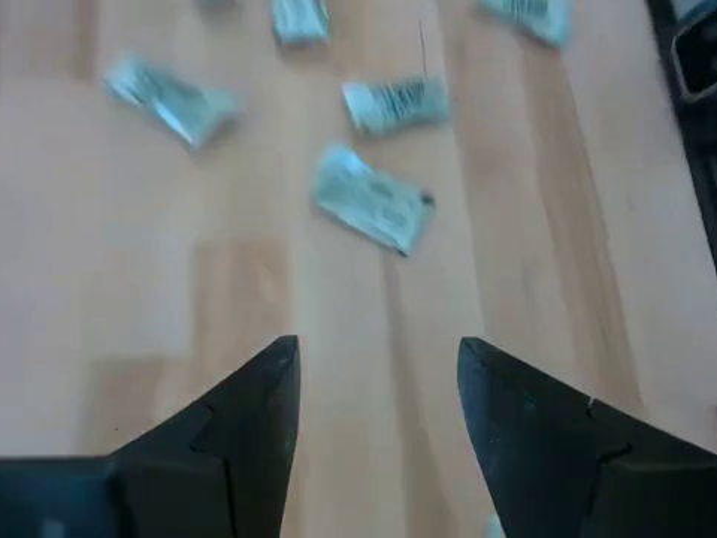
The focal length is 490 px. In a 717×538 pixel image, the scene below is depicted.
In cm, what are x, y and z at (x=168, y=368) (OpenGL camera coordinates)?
(-7.8, -4.1, -19.5)

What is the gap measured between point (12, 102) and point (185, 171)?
8.2 centimetres

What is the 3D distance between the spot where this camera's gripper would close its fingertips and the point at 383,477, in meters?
0.115

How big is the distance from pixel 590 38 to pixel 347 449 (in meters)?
0.268

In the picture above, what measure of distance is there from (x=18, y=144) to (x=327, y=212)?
13.9 centimetres

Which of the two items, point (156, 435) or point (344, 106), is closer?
point (156, 435)

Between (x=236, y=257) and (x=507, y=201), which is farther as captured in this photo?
(x=507, y=201)

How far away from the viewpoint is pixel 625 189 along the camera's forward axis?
0.267 m

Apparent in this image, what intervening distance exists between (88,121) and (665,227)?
0.296 metres

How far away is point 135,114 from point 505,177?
18.3 cm

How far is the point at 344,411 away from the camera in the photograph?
20.6 cm

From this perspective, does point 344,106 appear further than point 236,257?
Yes

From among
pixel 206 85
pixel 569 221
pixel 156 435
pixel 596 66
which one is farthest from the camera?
pixel 596 66

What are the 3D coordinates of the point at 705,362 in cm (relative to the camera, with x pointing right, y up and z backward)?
(17.7, -4.8, -25.2)

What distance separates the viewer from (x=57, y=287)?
0.193 metres

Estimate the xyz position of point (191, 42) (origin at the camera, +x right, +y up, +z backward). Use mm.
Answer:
(-82, 111, -234)

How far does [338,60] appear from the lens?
24.8cm

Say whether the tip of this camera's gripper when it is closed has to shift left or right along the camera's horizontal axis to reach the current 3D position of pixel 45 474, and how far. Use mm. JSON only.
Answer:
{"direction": "left", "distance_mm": 28}

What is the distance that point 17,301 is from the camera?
0.188m

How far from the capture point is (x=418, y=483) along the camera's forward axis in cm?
20.6

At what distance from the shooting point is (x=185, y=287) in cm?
20.4

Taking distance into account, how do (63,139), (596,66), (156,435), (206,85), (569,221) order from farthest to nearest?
(596,66) → (569,221) → (206,85) → (63,139) → (156,435)

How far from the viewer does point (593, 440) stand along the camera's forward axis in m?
0.063

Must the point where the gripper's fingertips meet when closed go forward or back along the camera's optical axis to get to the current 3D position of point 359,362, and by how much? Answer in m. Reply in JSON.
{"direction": "forward", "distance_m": 0.103}

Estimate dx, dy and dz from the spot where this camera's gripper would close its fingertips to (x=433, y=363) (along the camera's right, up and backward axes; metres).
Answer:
(0.029, -0.023, -0.110)

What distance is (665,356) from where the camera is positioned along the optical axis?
0.247 metres

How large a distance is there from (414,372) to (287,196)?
9.9cm
